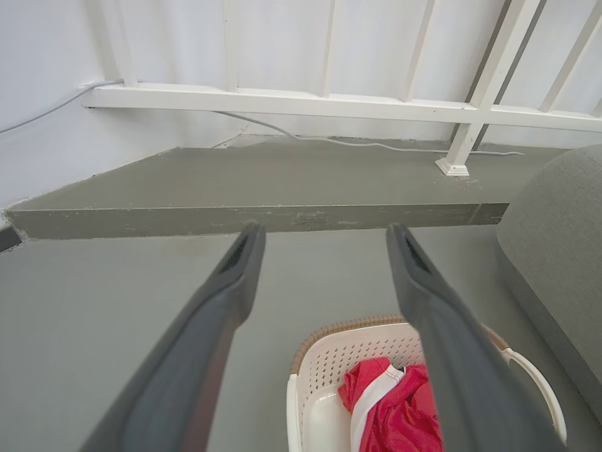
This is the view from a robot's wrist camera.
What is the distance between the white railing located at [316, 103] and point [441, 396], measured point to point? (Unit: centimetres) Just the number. 64
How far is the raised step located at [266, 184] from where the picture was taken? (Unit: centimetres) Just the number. 70
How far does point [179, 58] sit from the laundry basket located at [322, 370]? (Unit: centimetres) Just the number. 69
